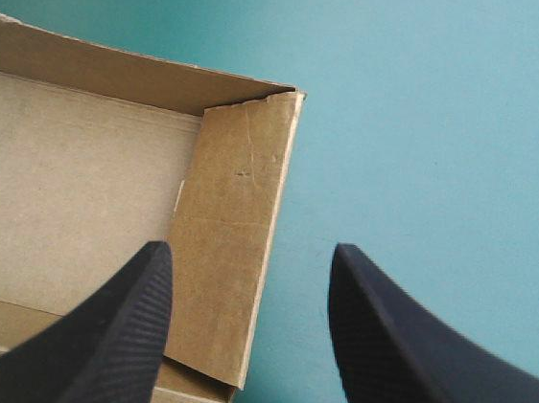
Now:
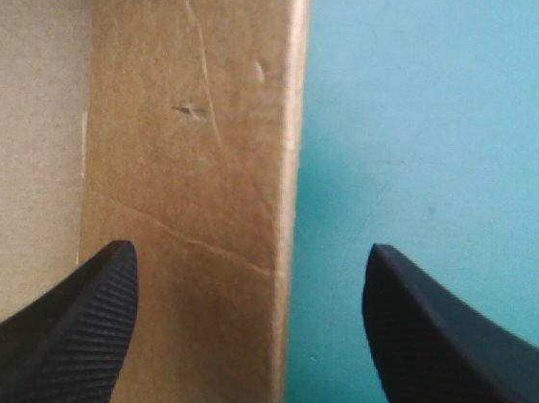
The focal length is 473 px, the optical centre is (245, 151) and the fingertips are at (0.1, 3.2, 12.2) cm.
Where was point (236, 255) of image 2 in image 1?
[254, 223]
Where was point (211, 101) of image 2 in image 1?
[253, 170]
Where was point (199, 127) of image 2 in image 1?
[246, 180]
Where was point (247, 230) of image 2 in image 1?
[261, 212]
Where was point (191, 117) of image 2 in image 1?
[243, 176]
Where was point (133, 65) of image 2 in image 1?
[217, 158]
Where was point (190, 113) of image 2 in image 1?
[243, 175]
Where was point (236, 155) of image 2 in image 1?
[260, 187]
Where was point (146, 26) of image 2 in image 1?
[227, 143]
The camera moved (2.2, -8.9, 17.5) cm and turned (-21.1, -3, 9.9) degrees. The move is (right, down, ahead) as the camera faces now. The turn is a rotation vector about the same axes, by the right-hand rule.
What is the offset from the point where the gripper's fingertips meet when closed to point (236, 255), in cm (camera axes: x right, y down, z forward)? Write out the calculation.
Same point in image 1: (254, 223)
Lens distortion: small
Without the rotation = (254, 223) rotated by (21.1, 3, -9.9) degrees = (276, 43)
Parallax in y = 43 - 255 = -212 px
Pixels from centre = 43 - 151 = -108 px
Depth = (focal length · move down - pixels from centre · move ahead) / parallax = (473 · (-8.9) - (-108) · 17.5) / (-212) = (-4209.7 - (-1890)) / (-212) = -2319.7 / (-212) = 10.9 cm
Right of the camera = (x - centre x) · depth / focal length = (236 - 245) · 10.9 / 473 = -0.2 cm
Down from the camera = (y - centre y) · depth / focal length = (255 - 151) · 10.9 / 473 = 2.4 cm
Offset = (right, down, depth) - fingertips = (-0.2, 2.4, 10.9) - (0.1, 3.2, 12.2) = (-0.3, -0.8, -1.3) cm
If I closed now, would that point be between the fingertips? maybe
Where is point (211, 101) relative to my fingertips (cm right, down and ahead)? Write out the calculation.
Same point in image 1: (253, 170)
Lens distortion: small
Without the rotation = (253, 170) rotated by (21.1, 3, -9.9) degrees = (267, -13)
Parallax in y = -13 - 101 = -114 px
Pixels from centre = -13 - 151 = -164 px
Depth = (focal length · move down - pixels from centre · move ahead) / parallax = (473 · (-8.9) - (-164) · 17.5) / (-114) = (-4209.7 - (-2870)) / (-114) = -1339.7 / (-114) = 11.8 cm
Right of the camera = (x - centre x) · depth / focal length = (211 - 245) · 11.8 / 473 = -0.8 cm
Down from the camera = (y - centre y) · depth / focal length = (101 - 151) · 11.8 / 473 = -1.2 cm
Offset = (right, down, depth) - fingertips = (-0.8, -1.2, 11.8) - (0.1, 3.2, 12.2) = (-0.9, -4.4, -0.4) cm
If I closed now, would that point be between the fingertips? no
